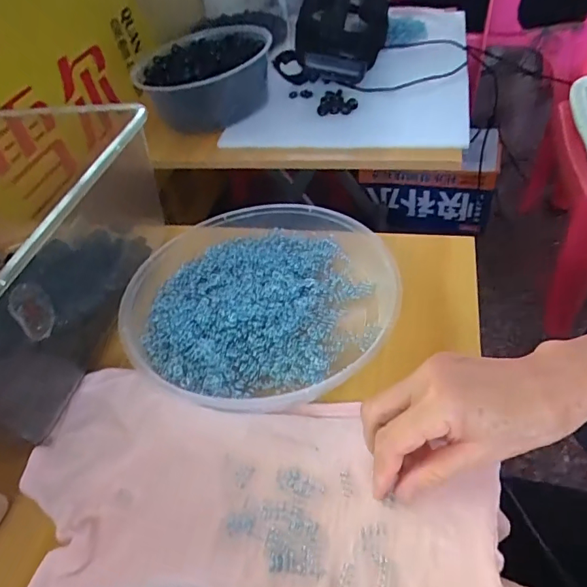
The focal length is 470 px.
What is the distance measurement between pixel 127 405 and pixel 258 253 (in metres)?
0.18

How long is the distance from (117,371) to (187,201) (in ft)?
2.57

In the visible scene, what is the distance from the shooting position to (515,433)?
10.47 inches

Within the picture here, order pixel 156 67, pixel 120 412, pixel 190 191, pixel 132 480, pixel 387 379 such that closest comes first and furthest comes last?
pixel 132 480
pixel 120 412
pixel 387 379
pixel 156 67
pixel 190 191

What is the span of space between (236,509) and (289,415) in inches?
2.92

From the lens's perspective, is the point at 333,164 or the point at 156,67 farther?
the point at 156,67

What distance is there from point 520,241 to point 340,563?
1269 mm

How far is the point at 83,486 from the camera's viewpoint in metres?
0.33

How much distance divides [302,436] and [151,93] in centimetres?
61.6

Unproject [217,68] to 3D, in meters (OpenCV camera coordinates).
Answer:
(-0.127, -0.375, 0.783)

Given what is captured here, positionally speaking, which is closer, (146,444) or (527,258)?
(146,444)

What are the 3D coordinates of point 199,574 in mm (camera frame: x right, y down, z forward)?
(-57, 171, 286)

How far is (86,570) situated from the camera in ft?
0.96

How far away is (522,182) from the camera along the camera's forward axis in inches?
48.89

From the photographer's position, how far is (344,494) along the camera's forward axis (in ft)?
1.02

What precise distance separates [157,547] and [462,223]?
1.11 metres

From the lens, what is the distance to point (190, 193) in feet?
3.55

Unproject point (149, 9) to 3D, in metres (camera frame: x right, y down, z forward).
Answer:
(-0.324, -0.639, 1.058)

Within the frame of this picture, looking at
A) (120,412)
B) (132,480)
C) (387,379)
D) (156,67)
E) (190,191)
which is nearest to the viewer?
(132,480)

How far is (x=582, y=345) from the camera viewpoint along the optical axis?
29.5 cm

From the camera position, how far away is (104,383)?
0.39 meters

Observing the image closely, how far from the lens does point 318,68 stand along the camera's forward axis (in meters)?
0.76

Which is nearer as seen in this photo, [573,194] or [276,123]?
[276,123]
